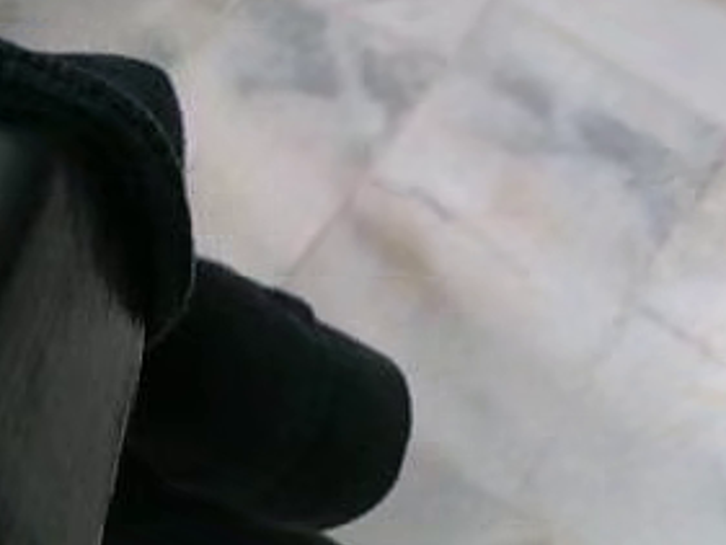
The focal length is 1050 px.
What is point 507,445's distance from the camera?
0.80 metres

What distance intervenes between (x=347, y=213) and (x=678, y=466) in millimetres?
351

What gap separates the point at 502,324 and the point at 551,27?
0.29 metres

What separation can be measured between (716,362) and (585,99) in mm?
262

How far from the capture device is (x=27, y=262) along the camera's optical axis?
6.7 cm

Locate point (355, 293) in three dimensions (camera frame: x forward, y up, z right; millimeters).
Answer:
(892, -16, -5)

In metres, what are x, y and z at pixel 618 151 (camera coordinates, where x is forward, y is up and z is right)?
(0.872, 0.103, 0.219)

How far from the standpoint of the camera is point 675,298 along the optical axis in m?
0.81

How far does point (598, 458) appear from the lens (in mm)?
776

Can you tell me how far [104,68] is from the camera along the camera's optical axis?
0.09 metres

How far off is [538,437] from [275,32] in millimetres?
493

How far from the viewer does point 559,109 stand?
35.67 inches

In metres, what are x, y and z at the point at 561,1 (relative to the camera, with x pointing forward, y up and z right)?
(0.954, 0.256, 0.189)

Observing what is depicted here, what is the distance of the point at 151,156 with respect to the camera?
0.08m

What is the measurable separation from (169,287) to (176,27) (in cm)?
104.5

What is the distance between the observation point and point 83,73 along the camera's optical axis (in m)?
0.07

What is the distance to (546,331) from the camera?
828mm
